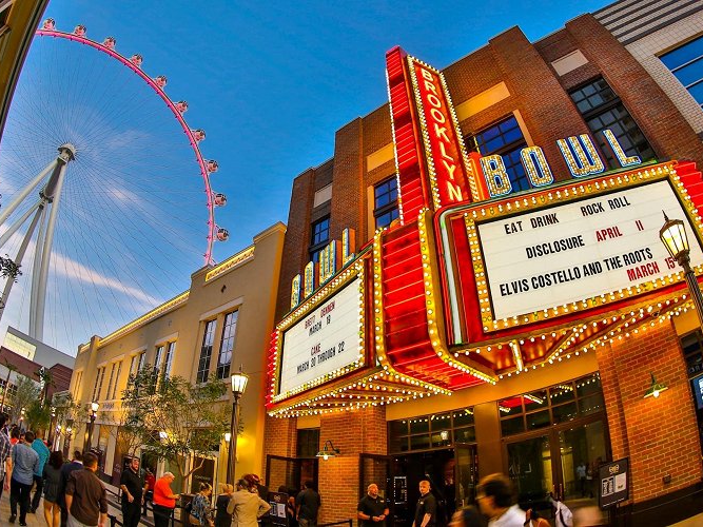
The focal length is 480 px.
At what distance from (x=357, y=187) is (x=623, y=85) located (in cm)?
1009

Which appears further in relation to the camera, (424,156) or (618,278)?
(424,156)

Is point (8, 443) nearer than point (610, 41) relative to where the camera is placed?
Yes

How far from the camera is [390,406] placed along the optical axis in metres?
16.2

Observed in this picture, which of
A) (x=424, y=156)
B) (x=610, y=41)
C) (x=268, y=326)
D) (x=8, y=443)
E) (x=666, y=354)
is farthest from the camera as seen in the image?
(x=268, y=326)

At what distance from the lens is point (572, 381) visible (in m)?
12.0

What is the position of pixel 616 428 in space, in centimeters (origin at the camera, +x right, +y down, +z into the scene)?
(571, 356, 1021)

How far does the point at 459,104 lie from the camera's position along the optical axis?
60.1 feet

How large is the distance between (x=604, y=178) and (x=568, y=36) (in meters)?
10.2

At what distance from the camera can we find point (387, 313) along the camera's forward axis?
1035cm

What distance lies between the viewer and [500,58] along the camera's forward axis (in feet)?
57.8

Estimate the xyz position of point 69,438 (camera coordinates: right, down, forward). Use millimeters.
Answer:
(-23387, 14530, 39532)

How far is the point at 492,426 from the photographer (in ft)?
43.4

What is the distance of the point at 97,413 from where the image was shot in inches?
1359

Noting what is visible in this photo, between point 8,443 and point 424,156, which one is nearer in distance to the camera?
point 8,443

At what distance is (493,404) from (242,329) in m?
11.8

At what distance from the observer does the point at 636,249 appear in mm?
8779

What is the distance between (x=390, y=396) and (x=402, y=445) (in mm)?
2600

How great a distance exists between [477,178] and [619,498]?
28.0ft

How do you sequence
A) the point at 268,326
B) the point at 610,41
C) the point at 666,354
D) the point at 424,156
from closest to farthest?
the point at 666,354 → the point at 424,156 → the point at 610,41 → the point at 268,326

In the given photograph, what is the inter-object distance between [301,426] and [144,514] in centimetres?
584

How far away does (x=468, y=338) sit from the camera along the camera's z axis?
880 centimetres

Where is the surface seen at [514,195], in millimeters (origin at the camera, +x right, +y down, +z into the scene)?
(3368, -1402, 9763)
